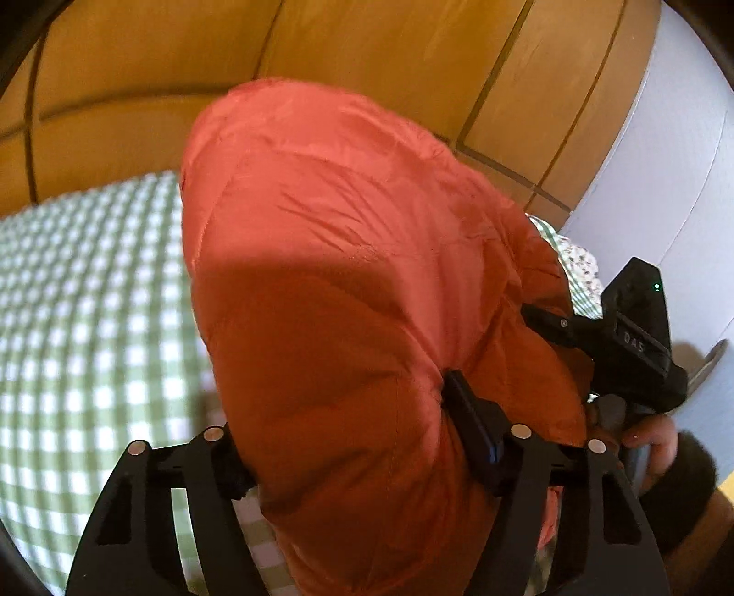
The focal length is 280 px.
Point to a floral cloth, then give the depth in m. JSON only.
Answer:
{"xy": [583, 266], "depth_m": 0.654}

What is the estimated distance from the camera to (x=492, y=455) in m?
0.066

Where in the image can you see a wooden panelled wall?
(367,46)

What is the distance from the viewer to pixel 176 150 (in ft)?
0.897

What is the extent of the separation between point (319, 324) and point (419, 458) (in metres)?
0.048

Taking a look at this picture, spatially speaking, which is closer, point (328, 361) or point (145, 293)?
point (328, 361)

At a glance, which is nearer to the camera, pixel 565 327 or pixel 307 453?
pixel 307 453

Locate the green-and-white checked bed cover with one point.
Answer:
(92,321)

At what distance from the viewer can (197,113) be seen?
25.1 centimetres

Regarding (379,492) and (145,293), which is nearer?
(379,492)

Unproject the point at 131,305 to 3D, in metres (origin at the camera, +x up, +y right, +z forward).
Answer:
(0.003, -0.199, 0.178)

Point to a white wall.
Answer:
[665, 184]

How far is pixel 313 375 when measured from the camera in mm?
72

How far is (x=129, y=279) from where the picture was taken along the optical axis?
18.9 cm

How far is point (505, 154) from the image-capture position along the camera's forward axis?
1.674 feet

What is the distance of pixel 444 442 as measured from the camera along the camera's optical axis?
0.081 meters

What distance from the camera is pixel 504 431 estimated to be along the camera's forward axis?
0.072m

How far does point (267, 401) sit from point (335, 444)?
2.1 centimetres

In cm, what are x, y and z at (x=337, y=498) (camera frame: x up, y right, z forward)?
(-5.1, -0.7, 6.2)

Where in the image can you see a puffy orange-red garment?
(344,275)

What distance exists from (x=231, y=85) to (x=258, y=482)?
0.407 m

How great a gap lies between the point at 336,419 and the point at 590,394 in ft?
0.574
